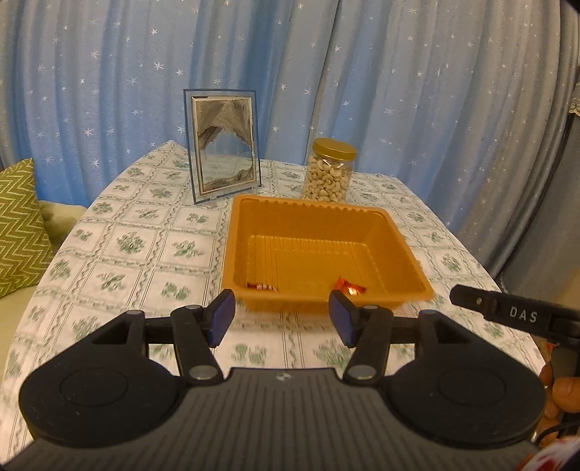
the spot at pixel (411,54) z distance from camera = 636 mm
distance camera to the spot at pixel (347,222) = 464 mm
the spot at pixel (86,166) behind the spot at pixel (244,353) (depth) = 468 mm
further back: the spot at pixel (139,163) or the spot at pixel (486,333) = The spot at pixel (139,163)
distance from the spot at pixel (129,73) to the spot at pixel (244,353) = 812 mm
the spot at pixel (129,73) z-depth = 616 mm
